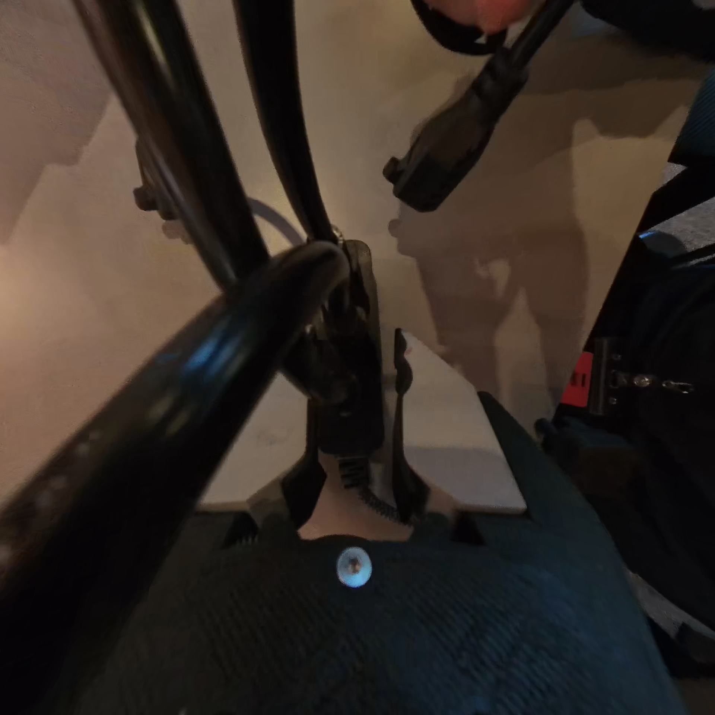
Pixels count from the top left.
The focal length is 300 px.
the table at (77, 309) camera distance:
185 mm
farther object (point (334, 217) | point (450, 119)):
point (334, 217)
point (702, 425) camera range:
214 mm
